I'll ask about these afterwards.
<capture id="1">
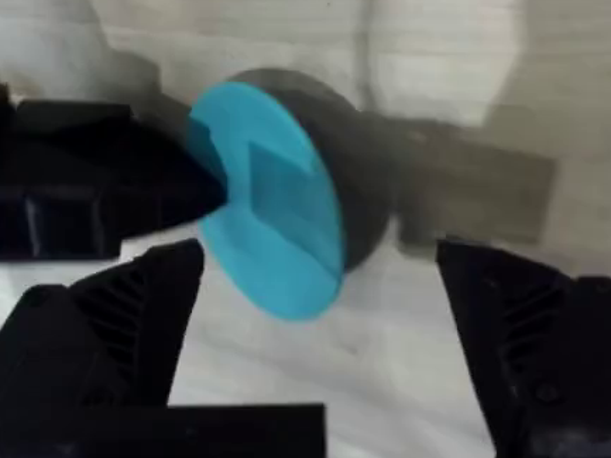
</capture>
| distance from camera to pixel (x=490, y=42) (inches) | 7.3 |
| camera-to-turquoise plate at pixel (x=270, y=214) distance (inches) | 9.8 |
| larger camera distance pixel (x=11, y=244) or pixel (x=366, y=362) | pixel (x=366, y=362) |
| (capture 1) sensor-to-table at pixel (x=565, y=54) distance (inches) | 7.0 |
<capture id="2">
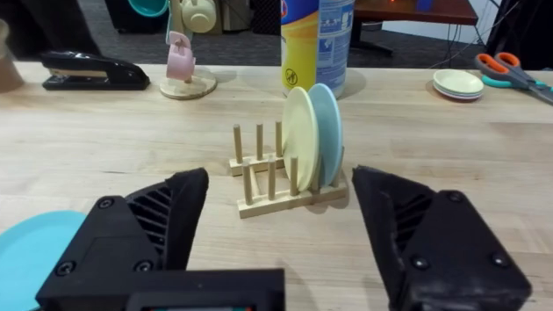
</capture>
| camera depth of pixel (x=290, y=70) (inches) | 19.7 |
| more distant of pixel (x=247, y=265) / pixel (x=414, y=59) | pixel (x=414, y=59) |
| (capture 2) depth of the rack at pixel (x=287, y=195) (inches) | 14.2 |
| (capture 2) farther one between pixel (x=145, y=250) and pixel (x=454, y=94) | pixel (x=454, y=94) |
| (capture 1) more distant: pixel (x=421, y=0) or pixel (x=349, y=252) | pixel (x=349, y=252) |
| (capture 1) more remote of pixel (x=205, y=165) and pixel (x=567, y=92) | pixel (x=205, y=165) |
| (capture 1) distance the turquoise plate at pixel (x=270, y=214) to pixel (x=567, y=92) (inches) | 5.4 |
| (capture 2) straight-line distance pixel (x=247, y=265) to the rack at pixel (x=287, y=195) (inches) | 3.5 |
